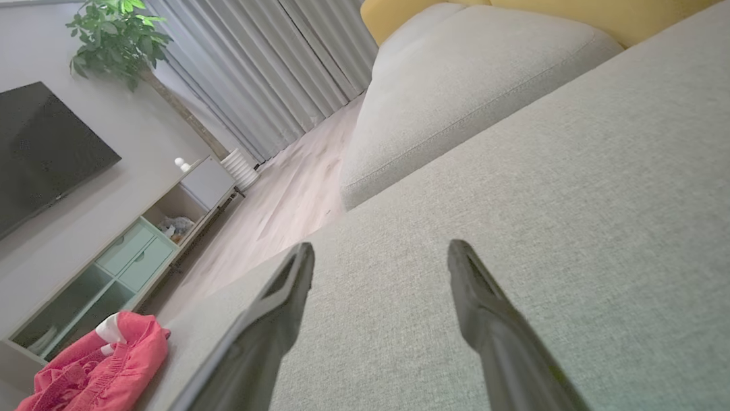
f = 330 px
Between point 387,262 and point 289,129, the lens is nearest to point 387,262.
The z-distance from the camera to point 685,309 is 13 centimetres.
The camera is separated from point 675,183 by 18 centimetres.
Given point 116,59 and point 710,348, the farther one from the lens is point 116,59.
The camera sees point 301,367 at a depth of 25 centimetres.
